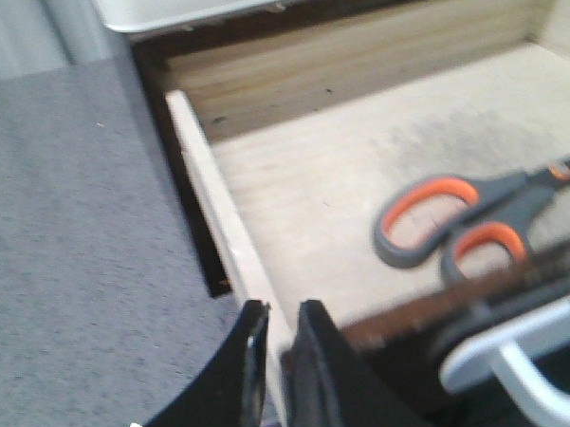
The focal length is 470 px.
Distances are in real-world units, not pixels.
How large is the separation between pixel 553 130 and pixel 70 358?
1.233 feet

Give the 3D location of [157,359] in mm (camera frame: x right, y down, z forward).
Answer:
(-93, 106, 346)

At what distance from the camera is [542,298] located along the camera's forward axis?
14.9cm

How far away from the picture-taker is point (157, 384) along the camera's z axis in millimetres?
331

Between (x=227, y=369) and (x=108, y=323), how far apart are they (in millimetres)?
322

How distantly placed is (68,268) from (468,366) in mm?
363

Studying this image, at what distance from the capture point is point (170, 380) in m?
0.333

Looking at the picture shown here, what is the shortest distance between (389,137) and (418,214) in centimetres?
7.2

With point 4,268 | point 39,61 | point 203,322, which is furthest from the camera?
point 39,61

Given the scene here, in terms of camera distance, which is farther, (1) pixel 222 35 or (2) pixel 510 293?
(1) pixel 222 35

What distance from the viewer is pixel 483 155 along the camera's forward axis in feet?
0.987

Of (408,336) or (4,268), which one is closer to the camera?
(408,336)

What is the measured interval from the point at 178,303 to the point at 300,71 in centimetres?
20.6

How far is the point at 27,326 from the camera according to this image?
14.67 inches

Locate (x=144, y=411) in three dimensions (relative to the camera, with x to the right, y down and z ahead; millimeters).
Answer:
(-94, 132, 319)

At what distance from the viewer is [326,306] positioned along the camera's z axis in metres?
0.235

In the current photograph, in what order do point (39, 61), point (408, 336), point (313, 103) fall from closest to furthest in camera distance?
point (408, 336) < point (313, 103) < point (39, 61)

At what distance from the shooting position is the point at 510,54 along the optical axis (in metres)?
0.376

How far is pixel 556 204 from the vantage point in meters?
0.267

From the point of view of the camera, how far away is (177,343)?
1.161ft

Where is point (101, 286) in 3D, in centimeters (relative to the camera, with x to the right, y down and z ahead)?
(-15.5, 6.1, 39.7)

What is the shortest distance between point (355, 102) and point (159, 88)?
145 millimetres
